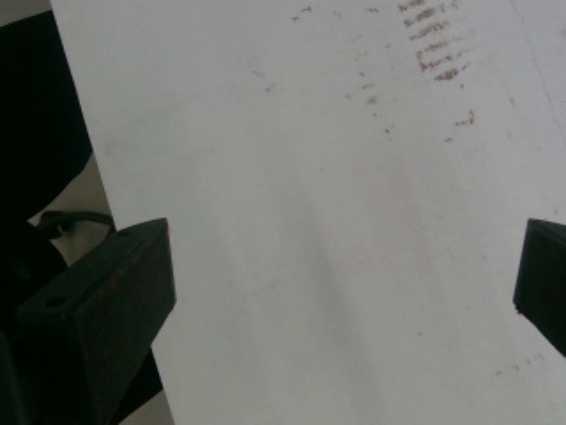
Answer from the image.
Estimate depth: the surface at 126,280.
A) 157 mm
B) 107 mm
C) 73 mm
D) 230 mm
C
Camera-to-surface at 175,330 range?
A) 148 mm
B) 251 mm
B
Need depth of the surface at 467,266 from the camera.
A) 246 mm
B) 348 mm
A
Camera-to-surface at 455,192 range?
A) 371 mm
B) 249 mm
B
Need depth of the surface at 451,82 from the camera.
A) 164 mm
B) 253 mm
B
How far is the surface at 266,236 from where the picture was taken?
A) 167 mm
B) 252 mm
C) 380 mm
B
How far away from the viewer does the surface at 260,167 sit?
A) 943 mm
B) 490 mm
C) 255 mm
C
